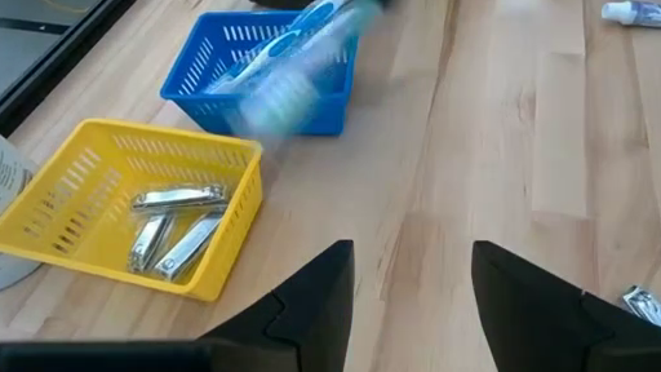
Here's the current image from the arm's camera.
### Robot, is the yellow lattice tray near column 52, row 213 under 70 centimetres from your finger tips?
Yes.

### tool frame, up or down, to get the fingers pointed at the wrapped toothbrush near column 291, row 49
Up.

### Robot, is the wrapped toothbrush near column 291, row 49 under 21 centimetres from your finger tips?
No.

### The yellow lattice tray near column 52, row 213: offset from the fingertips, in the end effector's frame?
Left by 24.6 centimetres, down by 6.3 centimetres, forward by 17.8 centimetres.

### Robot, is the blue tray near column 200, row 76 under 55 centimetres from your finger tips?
Yes.

